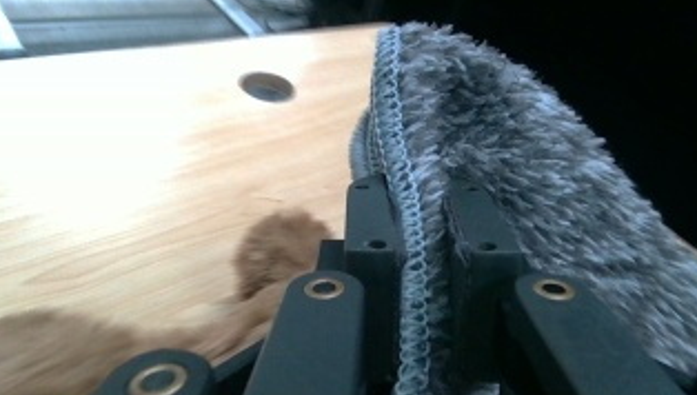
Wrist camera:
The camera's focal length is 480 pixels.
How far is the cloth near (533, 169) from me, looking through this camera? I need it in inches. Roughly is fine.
5
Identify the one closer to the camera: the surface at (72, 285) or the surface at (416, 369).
surface at (416, 369)
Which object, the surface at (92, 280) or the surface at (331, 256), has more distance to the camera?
surface at (92, 280)
